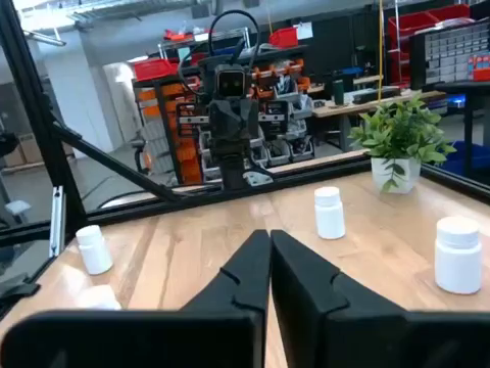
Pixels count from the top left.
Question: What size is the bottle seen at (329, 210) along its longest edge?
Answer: It comes to about 76 millimeters.

